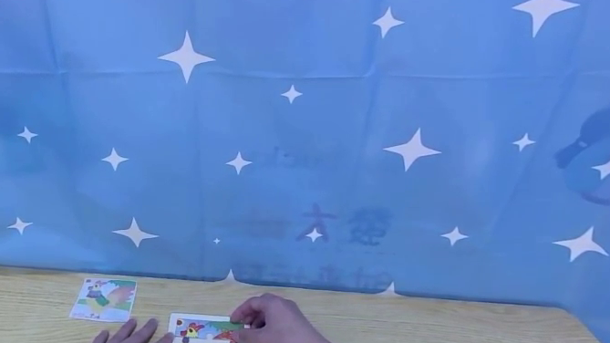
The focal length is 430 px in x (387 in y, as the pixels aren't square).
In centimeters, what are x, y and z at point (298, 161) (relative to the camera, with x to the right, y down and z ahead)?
(-0.9, -1.4, 57.3)

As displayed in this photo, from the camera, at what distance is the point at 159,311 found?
569 mm

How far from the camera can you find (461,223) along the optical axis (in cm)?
64.6

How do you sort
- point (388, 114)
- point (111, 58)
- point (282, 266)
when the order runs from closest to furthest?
point (111, 58) < point (388, 114) < point (282, 266)

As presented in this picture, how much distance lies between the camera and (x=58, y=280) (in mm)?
568

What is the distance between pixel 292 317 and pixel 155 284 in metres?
0.222

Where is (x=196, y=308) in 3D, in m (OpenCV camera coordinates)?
(-0.150, 0.213, 0.586)

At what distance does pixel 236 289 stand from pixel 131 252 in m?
0.167

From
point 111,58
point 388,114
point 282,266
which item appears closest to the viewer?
point 111,58

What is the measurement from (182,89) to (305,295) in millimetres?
385

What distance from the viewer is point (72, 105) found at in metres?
0.464

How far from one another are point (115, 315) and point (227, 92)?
1.188 ft

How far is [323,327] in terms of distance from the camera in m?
0.606

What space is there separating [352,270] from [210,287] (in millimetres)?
212

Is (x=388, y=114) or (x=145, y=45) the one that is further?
(x=388, y=114)

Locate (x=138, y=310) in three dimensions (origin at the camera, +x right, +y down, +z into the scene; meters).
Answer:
(-0.227, 0.215, 0.562)

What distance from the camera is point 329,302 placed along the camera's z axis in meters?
0.659

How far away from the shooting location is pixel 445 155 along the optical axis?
0.587m

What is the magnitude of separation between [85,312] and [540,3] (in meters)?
0.664

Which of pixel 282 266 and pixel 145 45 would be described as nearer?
pixel 145 45

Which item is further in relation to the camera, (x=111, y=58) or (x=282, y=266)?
(x=282, y=266)

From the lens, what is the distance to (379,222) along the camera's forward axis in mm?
636

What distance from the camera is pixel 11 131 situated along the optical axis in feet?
1.516
